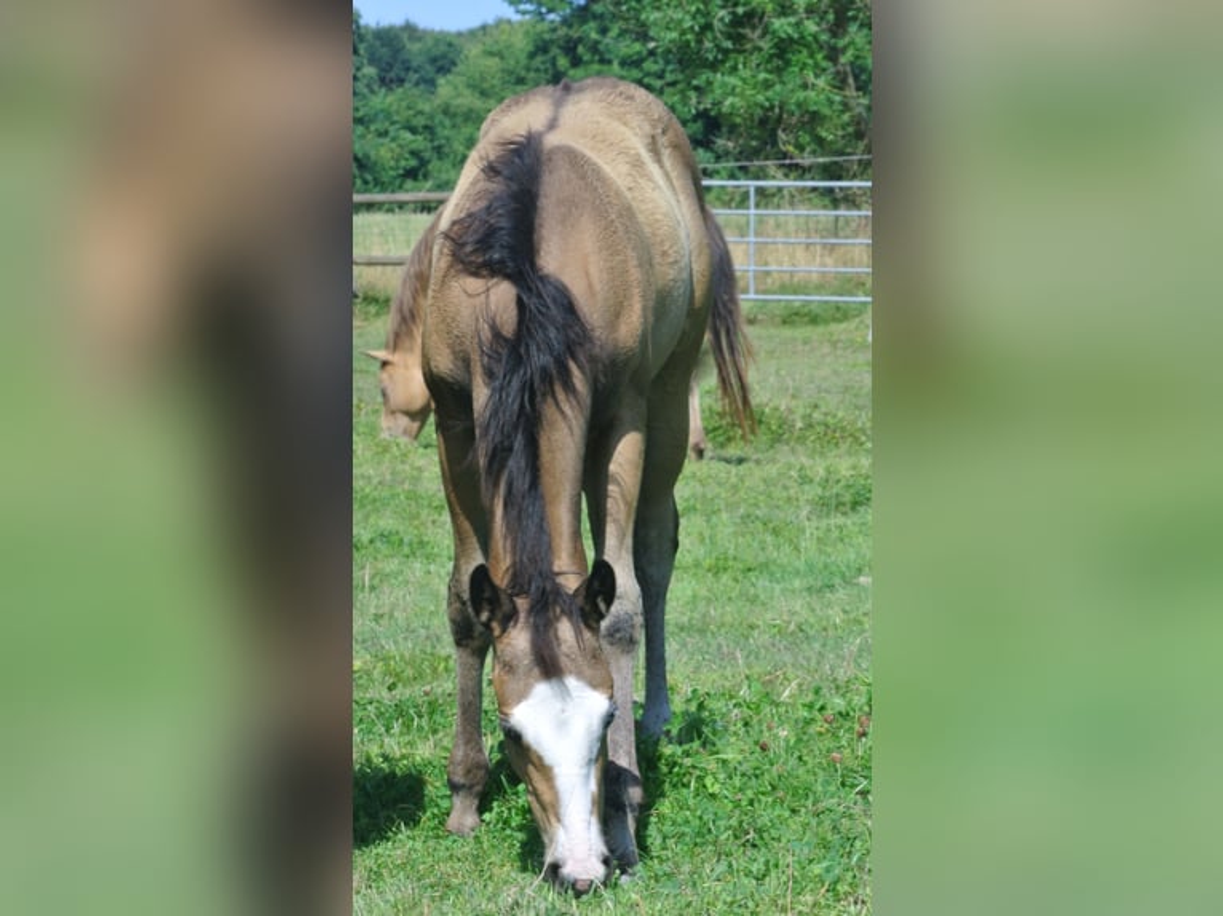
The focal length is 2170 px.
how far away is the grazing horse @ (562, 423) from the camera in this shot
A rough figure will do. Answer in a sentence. Its depth is about 11 ft.
